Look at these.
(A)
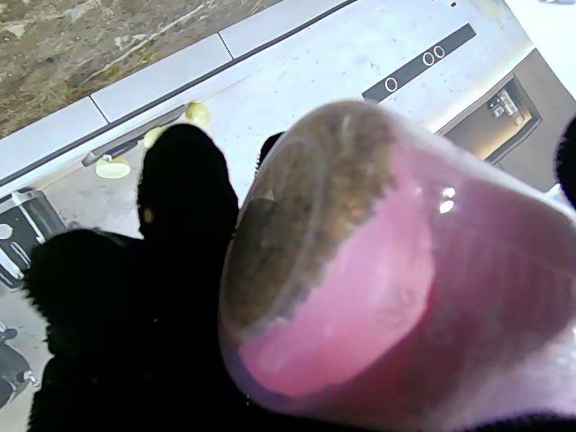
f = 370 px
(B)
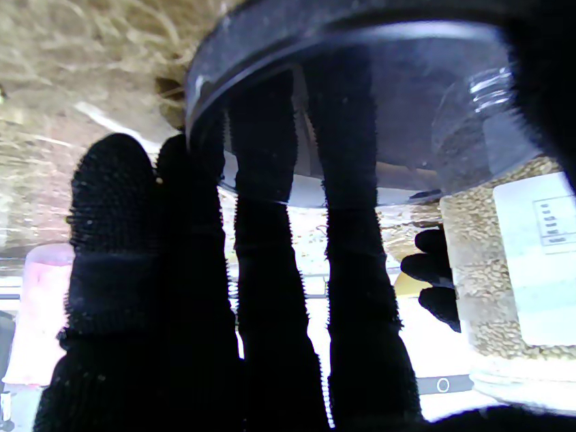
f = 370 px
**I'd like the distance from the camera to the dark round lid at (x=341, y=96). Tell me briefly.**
I'd say 8.3 centimetres.

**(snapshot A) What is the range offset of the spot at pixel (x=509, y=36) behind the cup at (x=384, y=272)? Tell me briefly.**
The spot at pixel (x=509, y=36) is 78.4 centimetres farther back.

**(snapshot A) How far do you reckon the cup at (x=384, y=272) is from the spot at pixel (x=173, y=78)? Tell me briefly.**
Estimated: 59.8 centimetres.

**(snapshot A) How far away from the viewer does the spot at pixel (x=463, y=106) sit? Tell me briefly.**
Around 78.2 centimetres.

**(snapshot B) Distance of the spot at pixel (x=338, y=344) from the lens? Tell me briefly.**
Roughly 11.8 centimetres.

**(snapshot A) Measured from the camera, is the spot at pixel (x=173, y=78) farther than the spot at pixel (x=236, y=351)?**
yes

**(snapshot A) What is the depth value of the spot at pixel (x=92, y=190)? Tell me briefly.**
It's 54.9 centimetres away.

